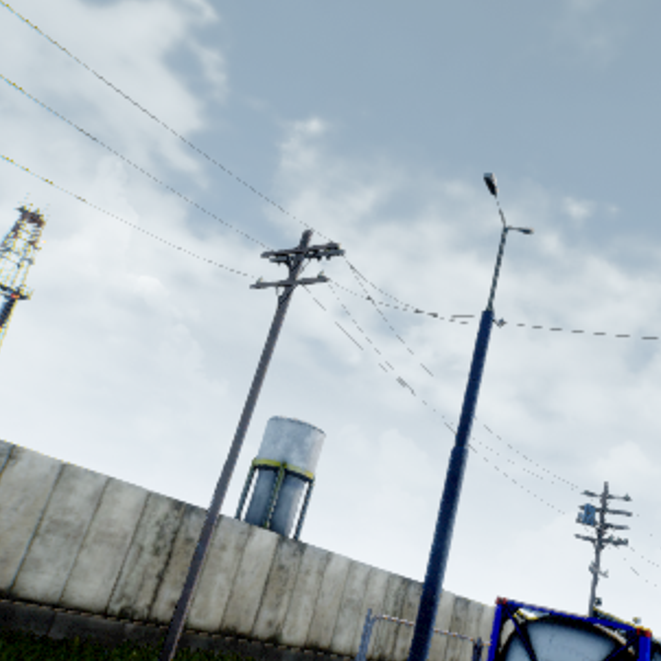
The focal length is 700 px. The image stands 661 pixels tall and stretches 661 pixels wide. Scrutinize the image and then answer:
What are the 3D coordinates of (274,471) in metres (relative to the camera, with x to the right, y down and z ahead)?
(-3.37, 9.33, 47.36)

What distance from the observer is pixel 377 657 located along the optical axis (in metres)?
24.9

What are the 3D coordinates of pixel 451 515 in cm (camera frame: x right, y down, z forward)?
(210, 310, 1170)

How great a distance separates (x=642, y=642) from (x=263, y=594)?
1200 centimetres

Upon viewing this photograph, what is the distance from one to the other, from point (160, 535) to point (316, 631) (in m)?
7.13

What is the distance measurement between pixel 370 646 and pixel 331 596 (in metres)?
3.05

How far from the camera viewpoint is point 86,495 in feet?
55.9

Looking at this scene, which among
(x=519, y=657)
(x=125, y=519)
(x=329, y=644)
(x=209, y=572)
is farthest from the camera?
(x=329, y=644)

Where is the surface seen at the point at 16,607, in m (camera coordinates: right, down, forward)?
(-6.49, 5.83, 15.79)

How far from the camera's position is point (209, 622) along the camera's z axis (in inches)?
769

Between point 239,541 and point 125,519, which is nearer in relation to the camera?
point 125,519

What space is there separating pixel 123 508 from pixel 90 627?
265 centimetres

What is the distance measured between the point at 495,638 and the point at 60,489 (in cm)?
1000

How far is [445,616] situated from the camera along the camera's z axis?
2822 centimetres

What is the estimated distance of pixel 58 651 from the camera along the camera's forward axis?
1486 cm

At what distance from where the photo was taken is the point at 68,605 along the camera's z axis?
16.7m

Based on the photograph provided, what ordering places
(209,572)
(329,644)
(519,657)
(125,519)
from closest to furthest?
(519,657), (125,519), (209,572), (329,644)

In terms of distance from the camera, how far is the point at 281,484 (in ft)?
154

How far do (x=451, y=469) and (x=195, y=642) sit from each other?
10743 mm

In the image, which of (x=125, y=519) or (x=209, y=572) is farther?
(x=209, y=572)

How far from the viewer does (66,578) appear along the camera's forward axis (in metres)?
16.7

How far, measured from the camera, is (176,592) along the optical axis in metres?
18.8
